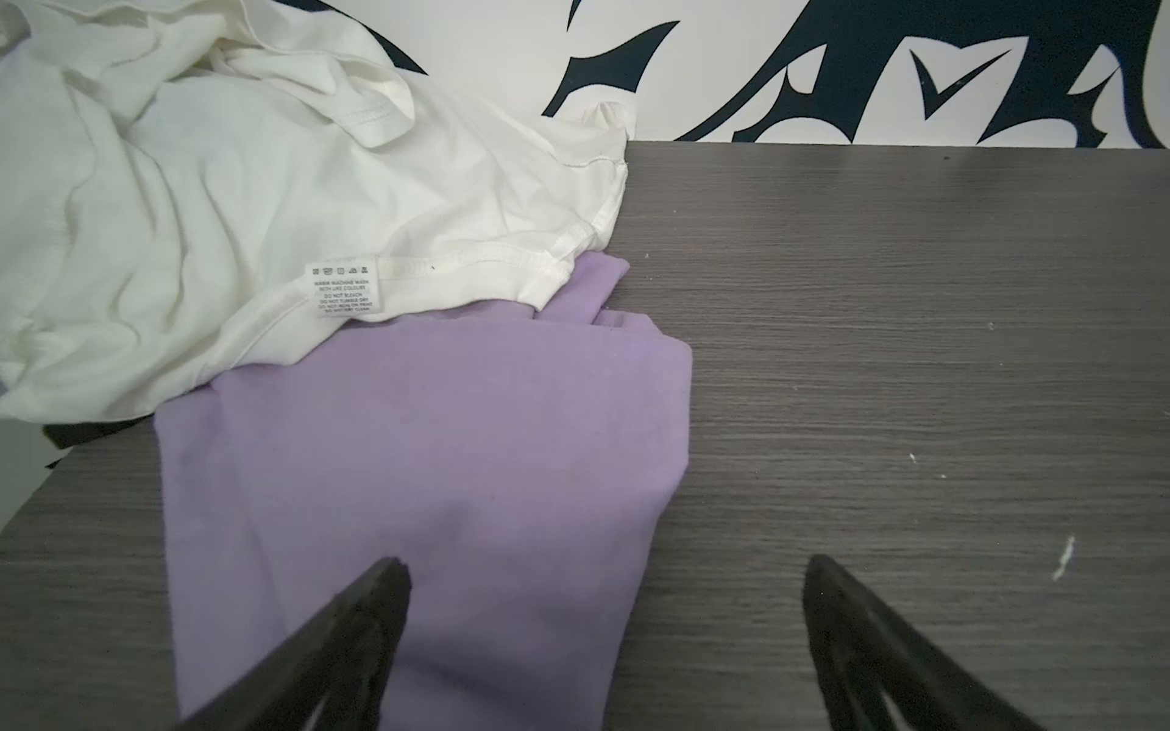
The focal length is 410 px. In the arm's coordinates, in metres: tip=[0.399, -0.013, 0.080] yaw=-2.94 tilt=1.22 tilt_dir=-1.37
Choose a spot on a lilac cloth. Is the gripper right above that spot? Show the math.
Lilac cloth: pixel (469, 440)
Where the gripper would land: (596, 629)
Error right in the picture ≈ -0.048 m
Error up in the picture ≈ 0.056 m
Picture right, in the arm's axes = (cos(yaw), sin(yaw)) = (cos(-2.94), sin(-2.94)) = (-0.980, -0.200)
Picture up, in the arm's axes = (-sin(yaw), cos(yaw)) = (0.200, -0.980)
Move = error right * picture right + error up * picture up = -0.048 * (-0.980, -0.200) + 0.056 * (0.200, -0.980) = (0.058, -0.045) m
Goal = tip + move = (0.399, -0.013) + (0.058, -0.045) = (0.457, -0.058) m
Distance to move = sqrt(0.058^2 + (-0.045)^2) = 0.073 m
Lined up (within 0.02 m)? 0.073 >= 0.02, so no
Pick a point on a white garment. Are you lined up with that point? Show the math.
White garment: pixel (221, 141)
Where the gripper would land: (596, 629)
Error right in the picture ≈ -0.188 m
Error up in the picture ≈ 0.187 m
Picture right, in the arm's axes = (cos(yaw), sin(yaw)) = (cos(-2.94), sin(-2.94)) = (-0.980, -0.200)
Picture up, in the arm's axes = (-sin(yaw), cos(yaw)) = (0.200, -0.980)
Move = error right * picture right + error up * picture up = -0.188 * (-0.980, -0.200) + 0.187 * (0.200, -0.980) = (0.222, -0.146) m
Goal = tip + move = (0.399, -0.013) + (0.222, -0.146) = (0.621, -0.159) m
Distance to move = sqrt(0.222^2 + (-0.146)^2) = 0.266 m
Lined up (within 0.02 m)? 0.266 >= 0.02, so no
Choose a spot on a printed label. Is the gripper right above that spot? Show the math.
Printed label: pixel (343, 280)
Where the gripper would land: (596, 629)
Error right in the picture ≈ -0.119 m
Error up in the picture ≈ 0.127 m
Picture right, in the arm's axes = (cos(yaw), sin(yaw)) = (cos(-2.94), sin(-2.94)) = (-0.980, -0.200)
Picture up, in the arm's axes = (-sin(yaw), cos(yaw)) = (0.200, -0.980)
Move = error right * picture right + error up * picture up = -0.119 * (-0.980, -0.200) + 0.127 * (0.200, -0.980) = (0.142, -0.101) m
Goal = tip + move = (0.399, -0.013) + (0.142, -0.101) = (0.541, -0.114) m
Distance to move = sqrt(0.142^2 + (-0.101)^2) = 0.174 m
Lined up (within 0.02 m)? 0.174 >= 0.02, so no
